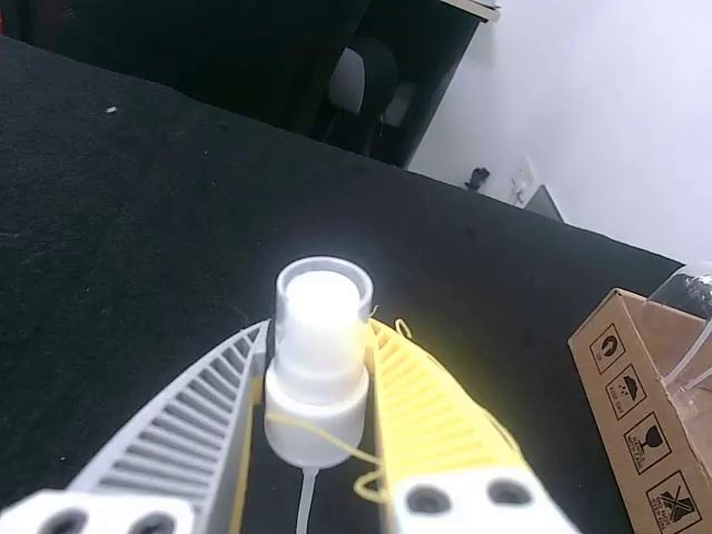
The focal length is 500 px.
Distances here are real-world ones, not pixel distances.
The spot at [273, 174] lies at a distance from the spot at [630, 164] of about 95.4 cm.
From the spot at [523, 243] to the spot at [492, 200] it is 5.5 cm.
The camera sees the spot at [523, 243] at a depth of 41.1 cm.
From the lens, the spot at [492, 200] is about 44.7 cm away.
From the lens, the spot at [668, 108] is about 97.7 cm away.
